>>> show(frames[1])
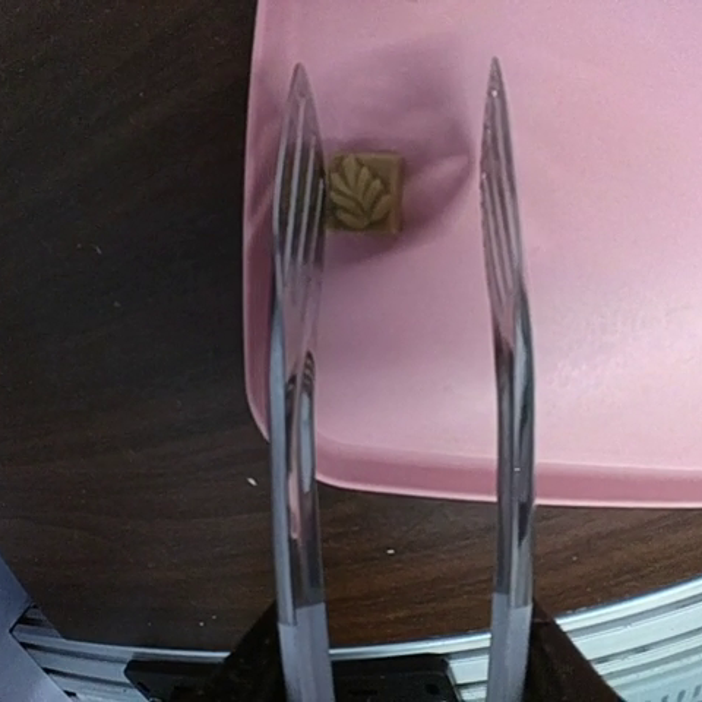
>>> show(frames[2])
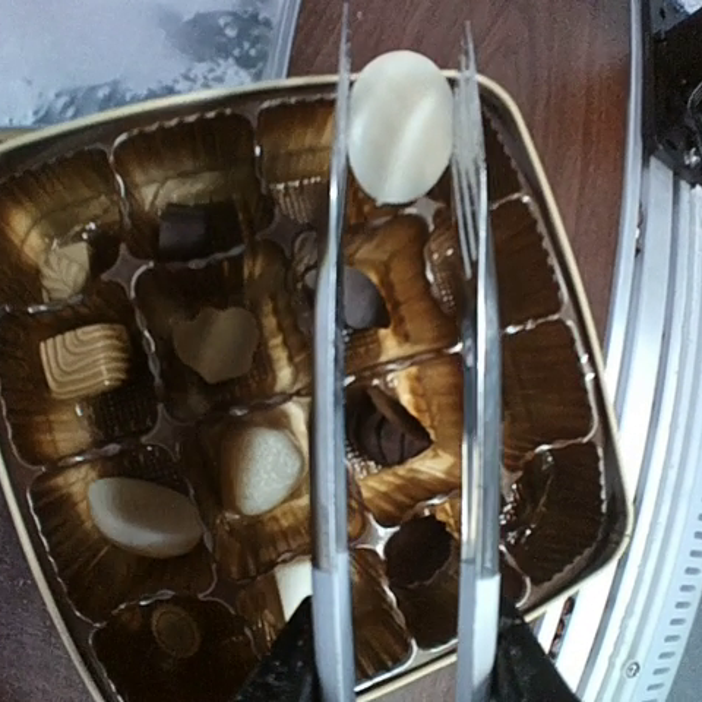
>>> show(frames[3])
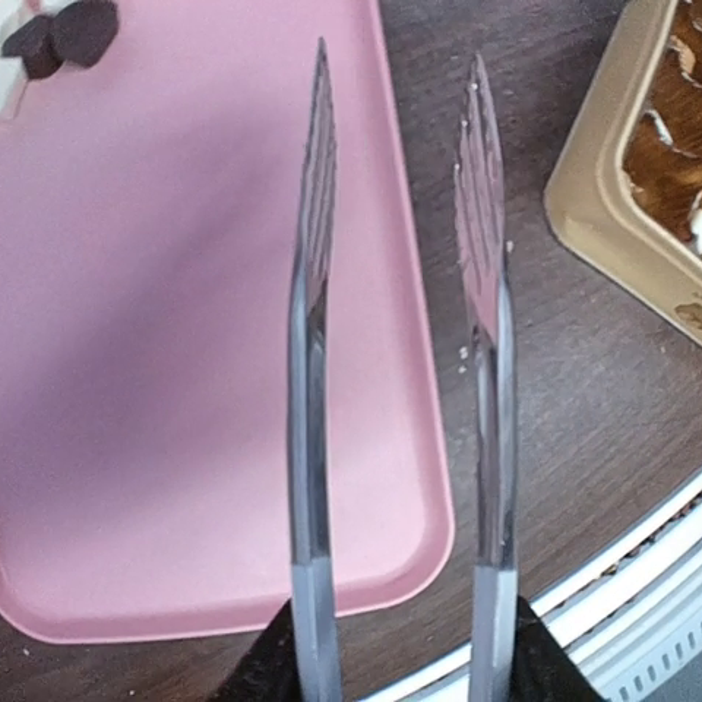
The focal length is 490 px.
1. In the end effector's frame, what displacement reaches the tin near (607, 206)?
Relative to the gripper's fingertips, the tin near (607, 206) is positioned 7 centimetres right, 7 centimetres up and 11 centimetres forward.
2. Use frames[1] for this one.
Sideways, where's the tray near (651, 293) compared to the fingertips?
Centering the tool tip on the tray near (651, 293) calls for a sideways translation of 8 centimetres right.
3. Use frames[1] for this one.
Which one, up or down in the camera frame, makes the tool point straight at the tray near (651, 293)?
In the camera picture, the jaws need to travel toward the tray near (651, 293) by going up.
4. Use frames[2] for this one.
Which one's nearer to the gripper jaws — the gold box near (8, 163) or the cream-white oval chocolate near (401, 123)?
For the gold box near (8, 163) versus the cream-white oval chocolate near (401, 123), the item nearer the tool tip is the cream-white oval chocolate.
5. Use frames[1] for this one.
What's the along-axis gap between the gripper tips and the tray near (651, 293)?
The remaining forward travel before the fingers are even with the tray near (651, 293) is 7 centimetres.
